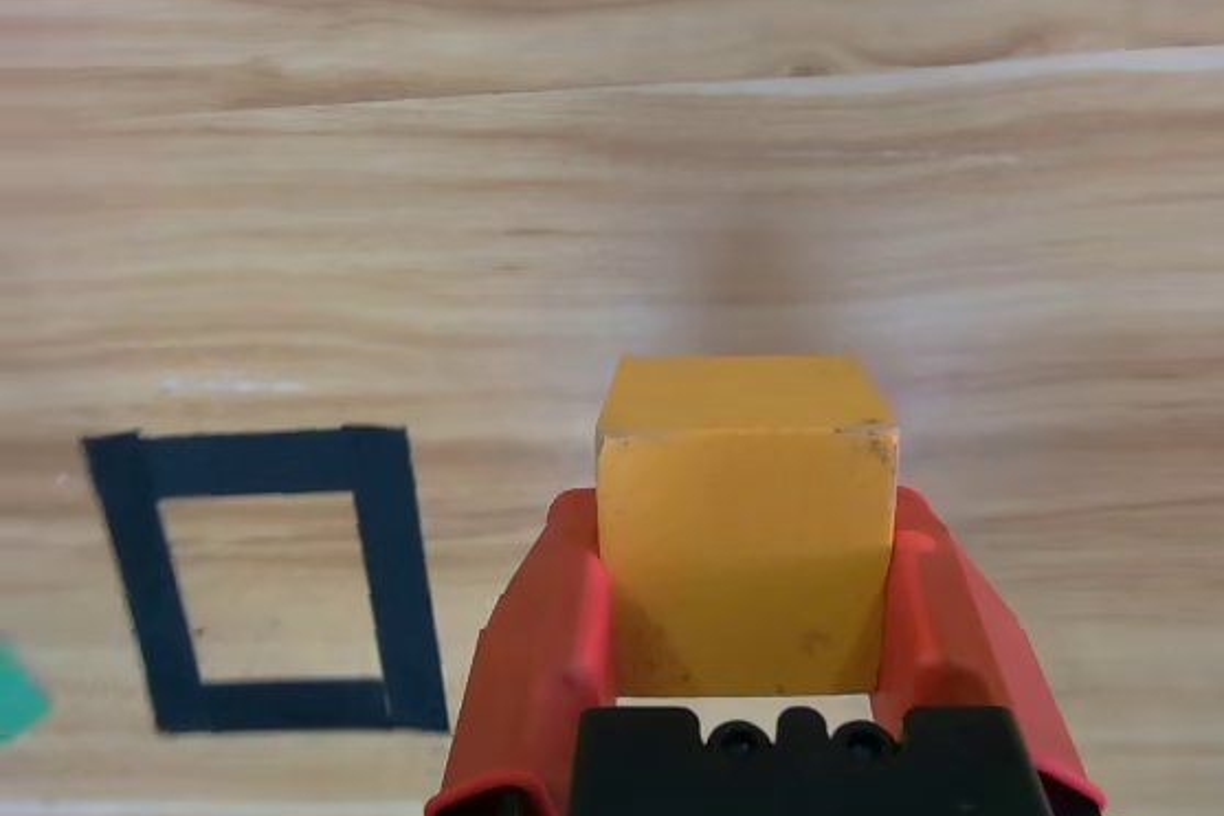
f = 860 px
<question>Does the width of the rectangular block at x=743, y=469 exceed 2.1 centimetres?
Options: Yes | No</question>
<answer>Yes</answer>
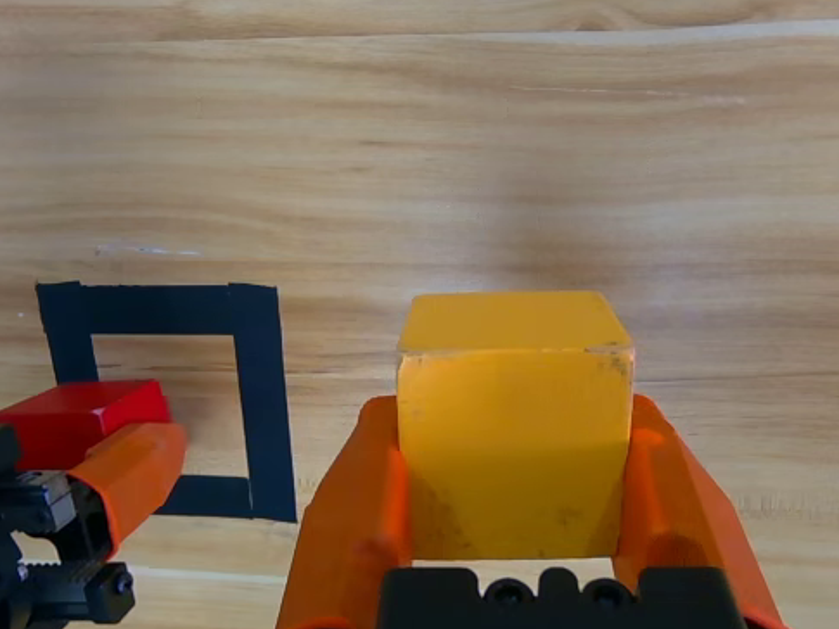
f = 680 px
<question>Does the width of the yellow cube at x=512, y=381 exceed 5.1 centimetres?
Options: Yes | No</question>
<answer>No</answer>
